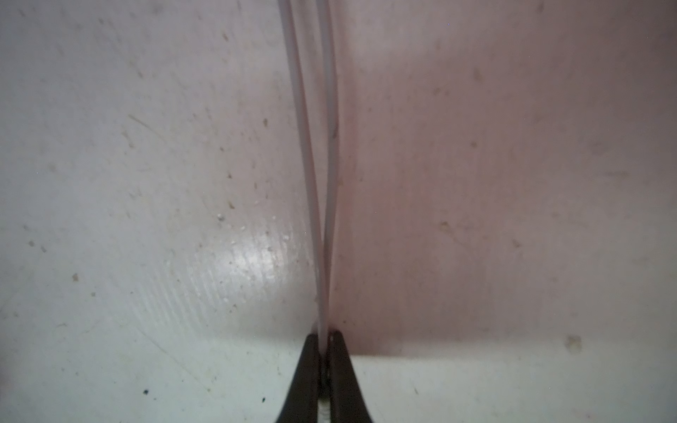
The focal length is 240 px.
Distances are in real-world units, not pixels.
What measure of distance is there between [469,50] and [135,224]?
0.12 metres

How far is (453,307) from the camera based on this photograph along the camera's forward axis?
0.278ft

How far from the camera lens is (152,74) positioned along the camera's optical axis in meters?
0.07

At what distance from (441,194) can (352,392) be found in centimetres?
5.9

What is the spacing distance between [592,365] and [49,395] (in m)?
0.26

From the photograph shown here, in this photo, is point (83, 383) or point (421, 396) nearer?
point (421, 396)

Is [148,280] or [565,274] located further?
[148,280]

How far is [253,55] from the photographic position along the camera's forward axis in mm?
67

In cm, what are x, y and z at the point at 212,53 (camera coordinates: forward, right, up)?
(6.8, -3.2, 4.2)

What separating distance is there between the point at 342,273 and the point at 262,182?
0.04 metres

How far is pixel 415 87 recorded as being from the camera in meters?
0.07

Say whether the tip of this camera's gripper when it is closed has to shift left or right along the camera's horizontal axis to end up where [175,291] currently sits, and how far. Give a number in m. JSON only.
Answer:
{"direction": "left", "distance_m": 0.060}

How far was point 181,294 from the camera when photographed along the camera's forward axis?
97mm

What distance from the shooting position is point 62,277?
0.10 metres

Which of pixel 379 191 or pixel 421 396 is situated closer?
pixel 379 191

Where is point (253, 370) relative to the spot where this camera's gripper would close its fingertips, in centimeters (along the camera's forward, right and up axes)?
(1.2, -3.1, -1.7)

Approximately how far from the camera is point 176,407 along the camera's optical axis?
0.400 ft

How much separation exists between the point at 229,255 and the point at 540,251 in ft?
0.34

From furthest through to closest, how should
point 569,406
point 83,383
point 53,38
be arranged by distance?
point 83,383, point 569,406, point 53,38

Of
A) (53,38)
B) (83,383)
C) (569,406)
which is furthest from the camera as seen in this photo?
(83,383)

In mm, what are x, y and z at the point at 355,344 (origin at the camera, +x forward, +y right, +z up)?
(95, 12, -50)

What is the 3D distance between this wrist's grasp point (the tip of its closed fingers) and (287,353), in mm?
17

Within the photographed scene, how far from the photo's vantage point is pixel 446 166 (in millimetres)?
70

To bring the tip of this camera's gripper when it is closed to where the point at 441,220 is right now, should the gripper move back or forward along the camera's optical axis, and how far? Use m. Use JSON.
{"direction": "back", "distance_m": 0.019}

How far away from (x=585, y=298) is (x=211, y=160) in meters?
0.13

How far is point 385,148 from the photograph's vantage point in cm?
7.0

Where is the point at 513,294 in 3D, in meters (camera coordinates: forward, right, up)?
(0.080, 0.064, -0.027)
